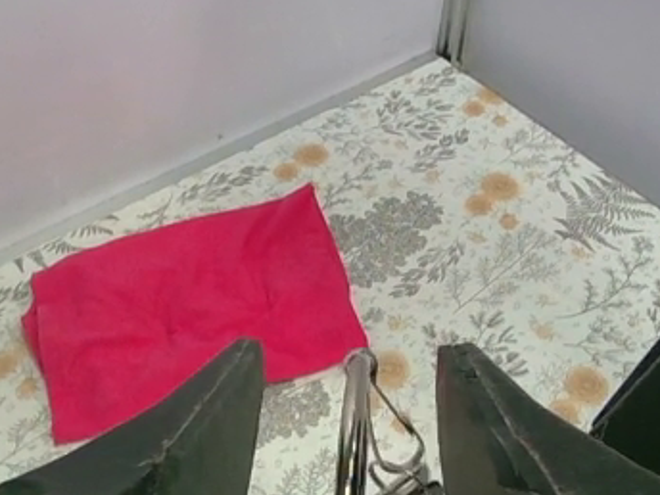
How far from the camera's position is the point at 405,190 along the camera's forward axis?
841mm

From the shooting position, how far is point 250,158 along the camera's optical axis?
0.876m

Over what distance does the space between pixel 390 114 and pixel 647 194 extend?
1.080 ft

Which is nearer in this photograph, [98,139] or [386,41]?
[98,139]

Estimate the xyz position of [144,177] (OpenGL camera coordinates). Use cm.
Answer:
(-20.9, 7.9, -85.7)

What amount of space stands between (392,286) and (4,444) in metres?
0.378

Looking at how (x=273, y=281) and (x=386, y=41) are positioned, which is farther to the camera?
(x=386, y=41)

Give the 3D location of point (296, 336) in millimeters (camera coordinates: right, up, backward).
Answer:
(-30, -83, -691)

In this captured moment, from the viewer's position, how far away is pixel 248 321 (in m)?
0.701

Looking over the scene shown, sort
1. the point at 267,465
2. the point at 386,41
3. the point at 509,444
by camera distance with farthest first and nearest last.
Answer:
the point at 386,41 → the point at 267,465 → the point at 509,444

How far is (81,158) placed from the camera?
79.2 cm

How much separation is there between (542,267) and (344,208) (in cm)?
22.1

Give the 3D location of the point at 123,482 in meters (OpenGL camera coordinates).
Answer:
(-0.021, -0.024, -0.077)

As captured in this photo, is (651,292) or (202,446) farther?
(651,292)

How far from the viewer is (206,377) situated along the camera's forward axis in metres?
0.117

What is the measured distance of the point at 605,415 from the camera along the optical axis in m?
0.150

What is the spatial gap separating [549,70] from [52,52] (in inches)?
22.78

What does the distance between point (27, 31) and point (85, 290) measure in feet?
0.778

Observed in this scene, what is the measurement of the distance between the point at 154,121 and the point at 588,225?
485 millimetres

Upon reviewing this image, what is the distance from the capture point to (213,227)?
78.2 centimetres

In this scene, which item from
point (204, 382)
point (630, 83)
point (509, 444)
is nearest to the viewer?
point (509, 444)

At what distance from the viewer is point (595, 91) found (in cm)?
88.6

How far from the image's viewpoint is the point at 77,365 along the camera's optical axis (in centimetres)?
65.8
